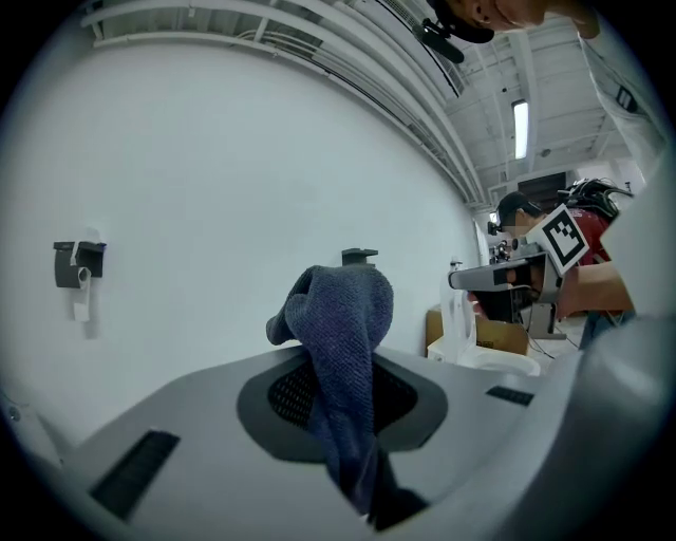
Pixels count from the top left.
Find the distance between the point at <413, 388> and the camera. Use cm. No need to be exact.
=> 5 cm
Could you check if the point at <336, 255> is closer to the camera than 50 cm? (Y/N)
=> N
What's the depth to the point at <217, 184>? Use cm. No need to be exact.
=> 45 cm
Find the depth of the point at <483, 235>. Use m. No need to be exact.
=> 3.72 m
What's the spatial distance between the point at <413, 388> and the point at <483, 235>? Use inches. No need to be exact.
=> 227 in
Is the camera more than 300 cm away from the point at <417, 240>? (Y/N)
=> N
